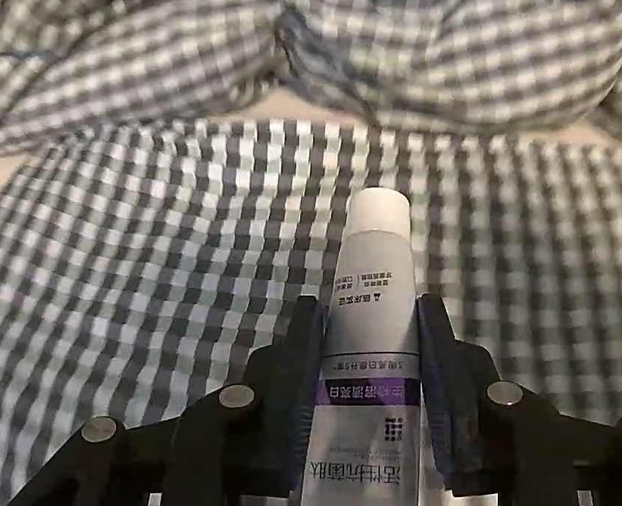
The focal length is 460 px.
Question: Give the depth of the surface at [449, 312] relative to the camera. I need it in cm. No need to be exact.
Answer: 23 centimetres

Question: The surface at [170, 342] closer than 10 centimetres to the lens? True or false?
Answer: false

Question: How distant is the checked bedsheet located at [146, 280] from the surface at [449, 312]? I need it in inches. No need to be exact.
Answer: 7 inches

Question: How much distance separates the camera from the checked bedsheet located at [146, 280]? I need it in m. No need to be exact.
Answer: 0.25 metres

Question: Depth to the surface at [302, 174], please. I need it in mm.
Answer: 290 millimetres

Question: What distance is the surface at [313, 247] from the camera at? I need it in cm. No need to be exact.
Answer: 26 centimetres

